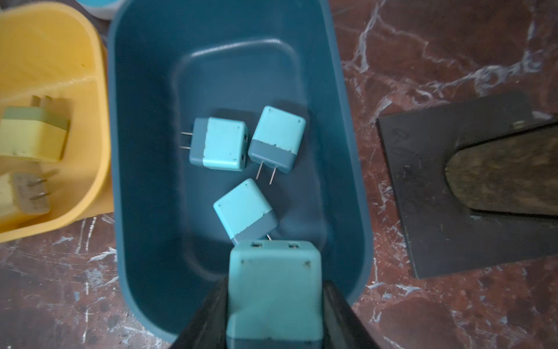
Prompt: How wide does the teal plug seen at (x=218, y=147) measure? (in inches)
Response: 2 inches.

Prompt: Please report the distance between the lens and the blue bin seen at (x=204, y=58). (in inches)
Response: 8 inches.

Prompt: Give the 3D distance separating the yellow bin seen at (x=51, y=46) and the blue bin seen at (x=204, y=58). (in inches)
Response: 5 inches.

Prompt: Estimate the camera's range to the teal plug seen at (x=218, y=147). (in inches)
Response: 7 inches.

